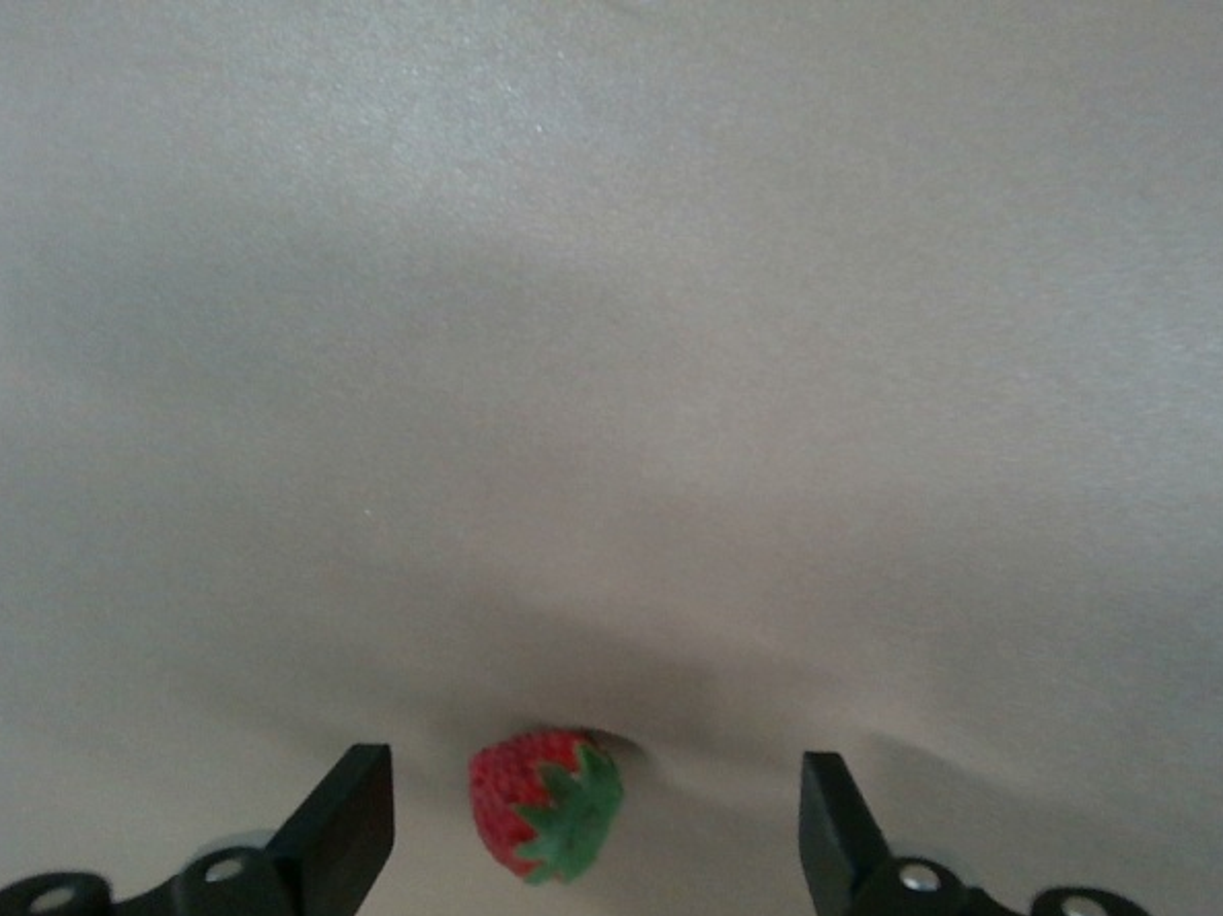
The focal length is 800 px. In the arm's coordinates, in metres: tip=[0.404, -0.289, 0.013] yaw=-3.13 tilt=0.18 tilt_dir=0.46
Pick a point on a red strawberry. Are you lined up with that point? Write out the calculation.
Red strawberry: at (546, 787)
Going straight down, the gripper lands at: (598, 801)
Offset right in the image ~ -0.009 m
Offset up in the image ~ 0.005 m
Image right, in the arm's axes = (cos(yaw), sin(yaw)) = (cos(-3.13), sin(-3.13)) = (-1.000, -0.012)
Image up, in the arm's axes = (-sin(yaw), cos(yaw)) = (0.012, -1.000)
Move = offset right * image right + offset up * image up = -0.009 * (-1.000, -0.012) + 0.005 * (0.012, -1.000) = (0.009, -0.005) m
New position = tip + move = (0.404, -0.289) + (0.009, -0.005) = (0.413, -0.294) m
Length of the move = sqrt(0.009**2 + (-0.005)**2) = 0.010 m
Lined up (within 0.02 m)? 0.010 < 0.02, so yes
